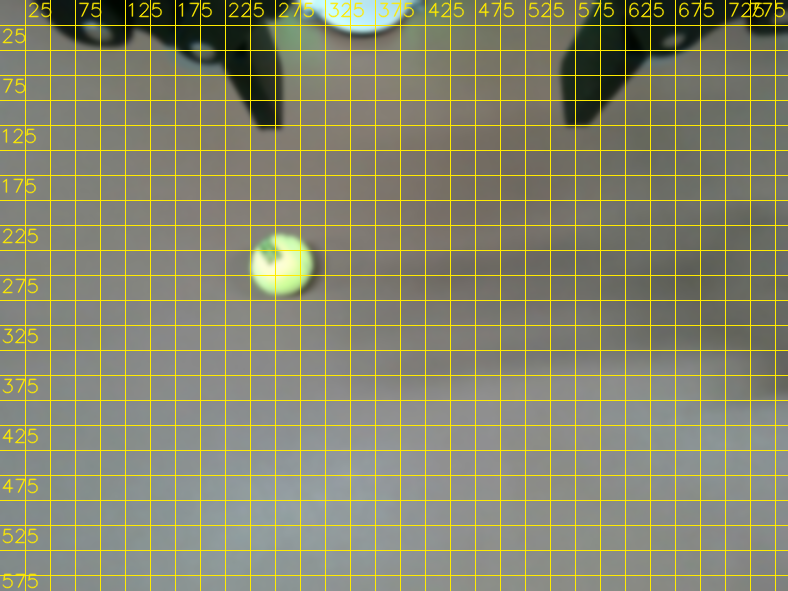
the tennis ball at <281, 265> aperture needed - 0.068 m.
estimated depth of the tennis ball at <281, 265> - 0.516 m.
